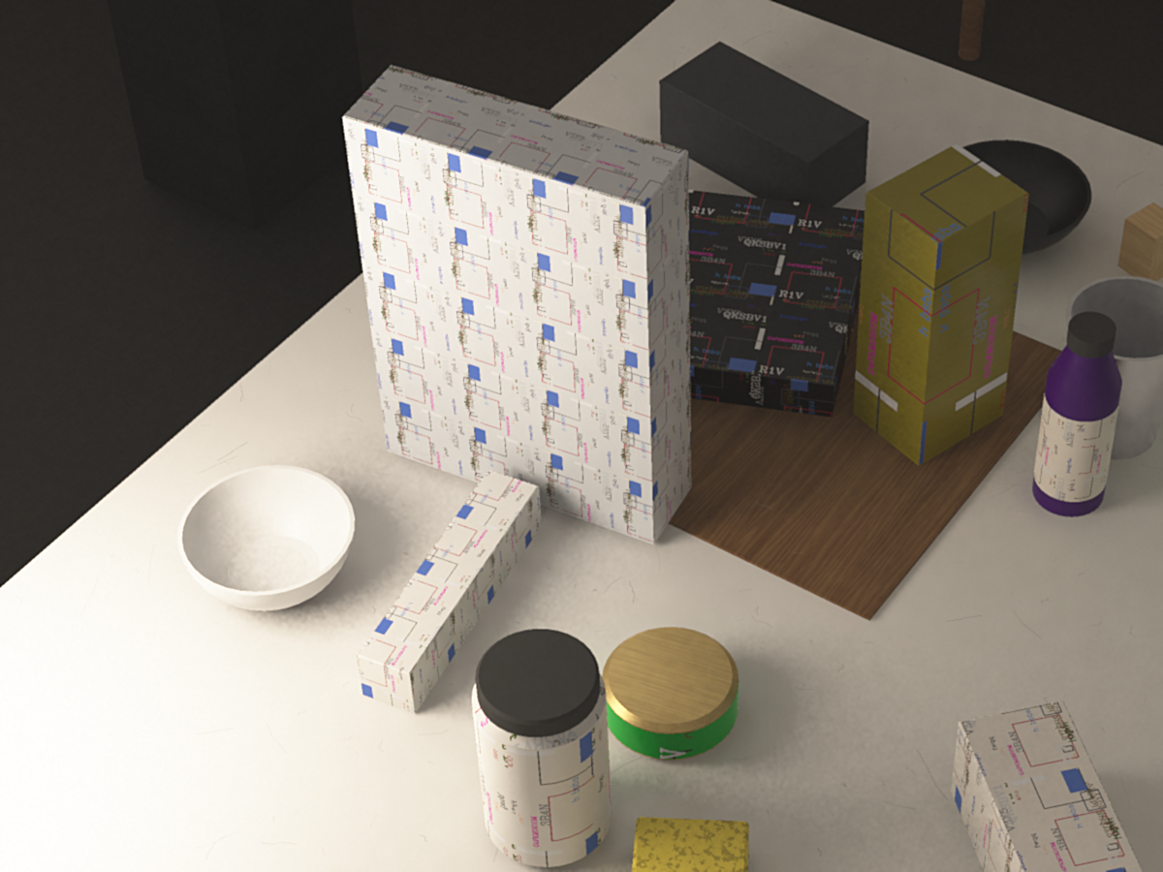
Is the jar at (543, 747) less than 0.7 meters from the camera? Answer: no
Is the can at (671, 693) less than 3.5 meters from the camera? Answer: yes
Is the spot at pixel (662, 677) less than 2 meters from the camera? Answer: yes
